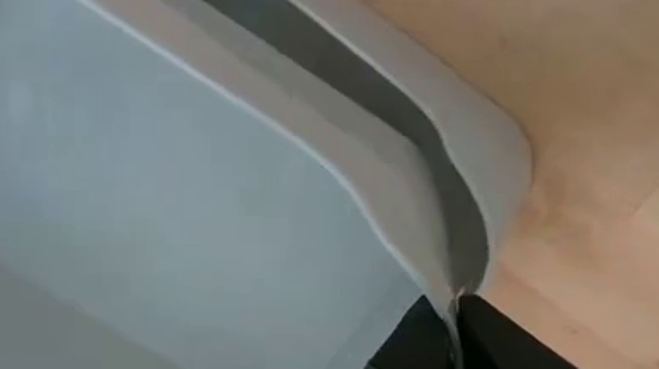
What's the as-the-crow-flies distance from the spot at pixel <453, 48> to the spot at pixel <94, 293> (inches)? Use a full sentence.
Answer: The spot at pixel <453, 48> and the spot at pixel <94, 293> are 6.9 in apart.
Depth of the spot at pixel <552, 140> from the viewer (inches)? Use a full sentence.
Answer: In this image, the depth of the spot at pixel <552, 140> is roughly 7.6 in.
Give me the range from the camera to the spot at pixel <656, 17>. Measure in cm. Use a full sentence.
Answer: Relative to the camera, the spot at pixel <656, 17> sits at a depth of 16.4 cm.
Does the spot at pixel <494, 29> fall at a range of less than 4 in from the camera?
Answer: No.
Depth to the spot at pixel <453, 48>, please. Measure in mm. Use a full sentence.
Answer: The spot at pixel <453, 48> lies at roughly 205 mm from the camera.
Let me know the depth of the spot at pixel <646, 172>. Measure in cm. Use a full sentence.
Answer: The camera is separated from the spot at pixel <646, 172> by 17.7 cm.
